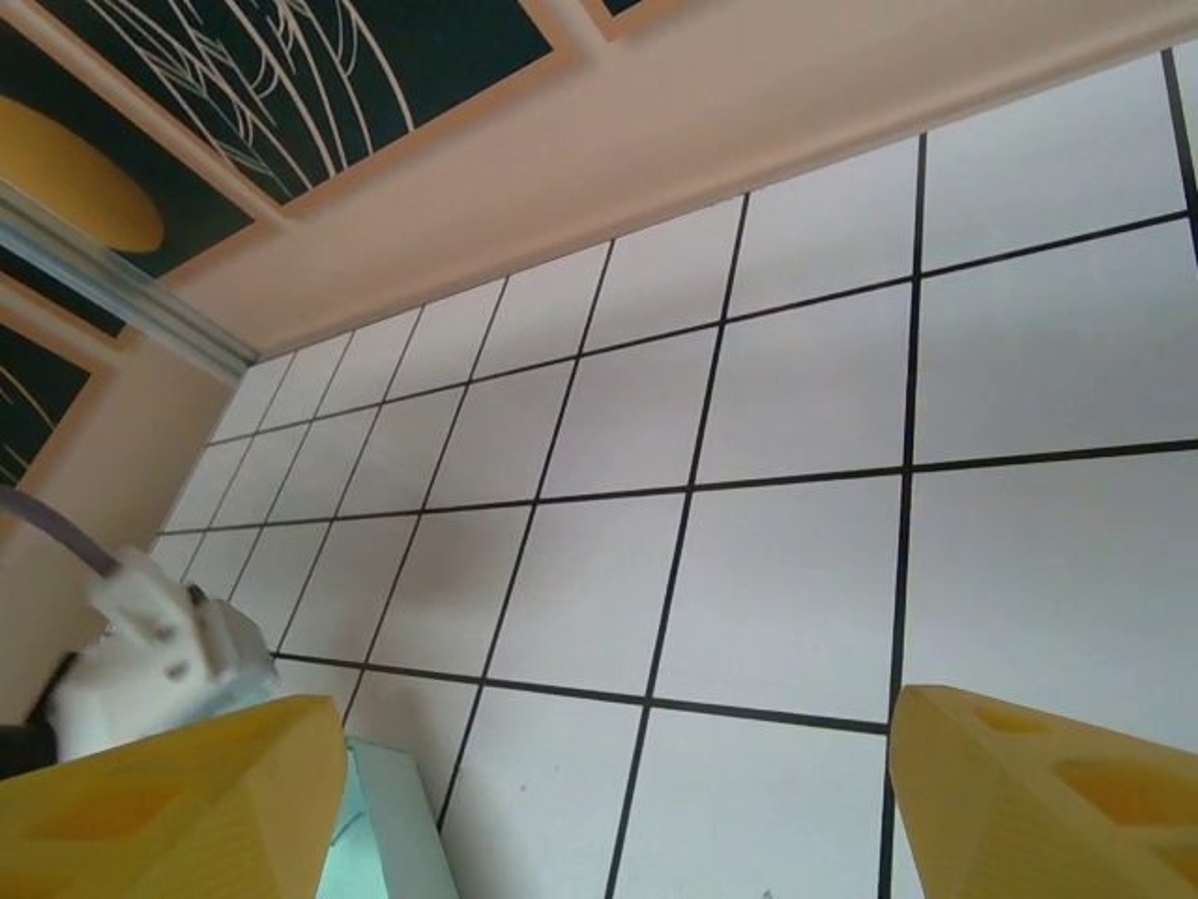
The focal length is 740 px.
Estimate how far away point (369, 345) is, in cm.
64.7
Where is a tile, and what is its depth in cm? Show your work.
Position in the image: (783, 594)
Opposite edges: (771, 709), (784, 488)
Span in the image = √((784 - 771)² + (709 - 488)²) = 221 px
Actual span ≈ 9.3 cm
Depth = focal length · actual span / span in the image = 740 · 9.3 / 221 = 31.1 cm
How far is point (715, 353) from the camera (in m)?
0.388
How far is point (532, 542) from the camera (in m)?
0.398
